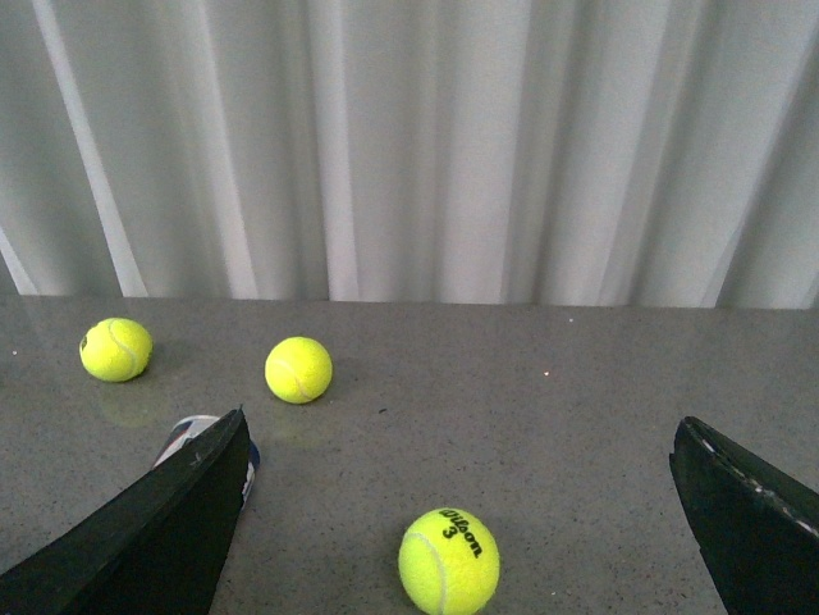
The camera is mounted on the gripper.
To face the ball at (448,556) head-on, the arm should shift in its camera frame down.
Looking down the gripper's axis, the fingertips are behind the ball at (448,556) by twelve centimetres.
